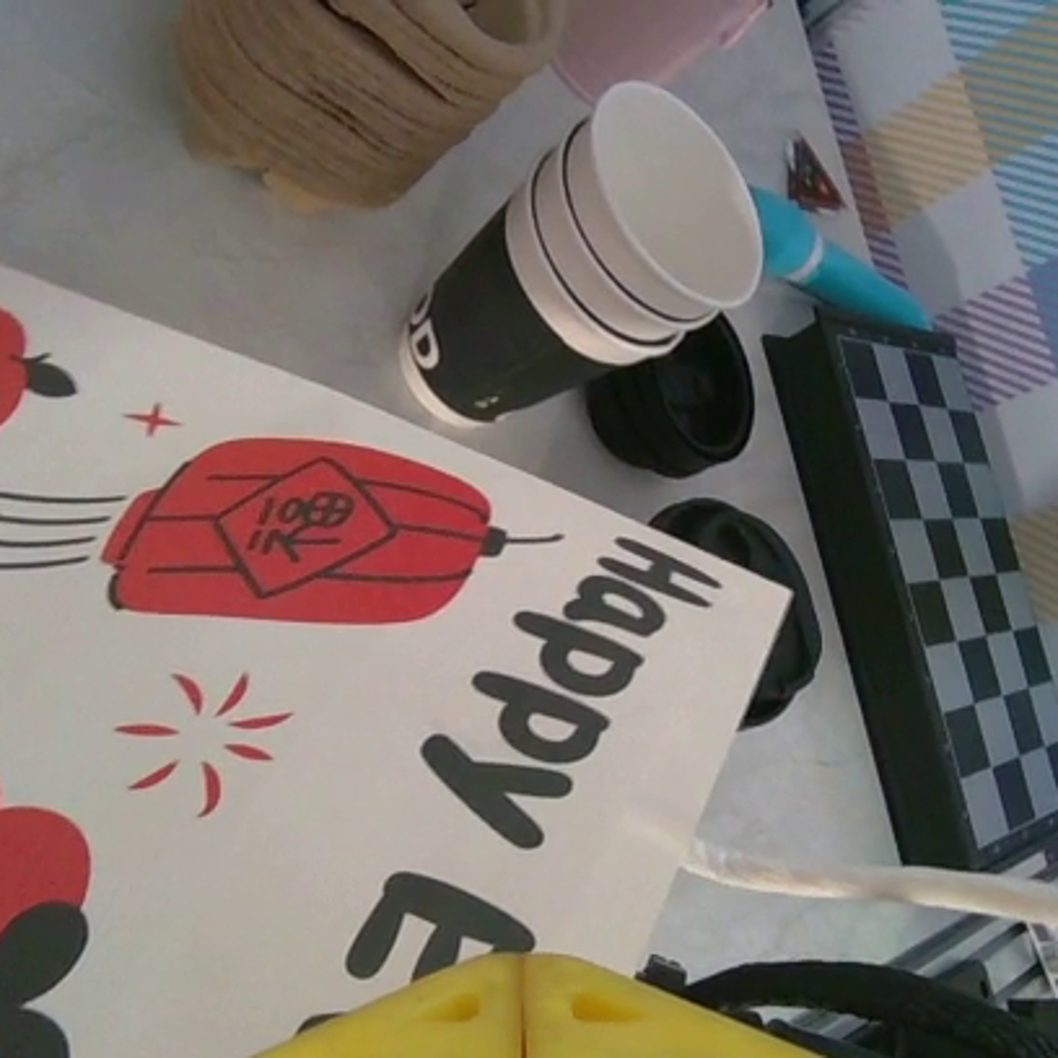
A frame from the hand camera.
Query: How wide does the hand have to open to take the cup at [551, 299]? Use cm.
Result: 7.9 centimetres
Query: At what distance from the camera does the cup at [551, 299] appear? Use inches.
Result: 14.7 inches
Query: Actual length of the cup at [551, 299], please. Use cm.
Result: 15.5 centimetres
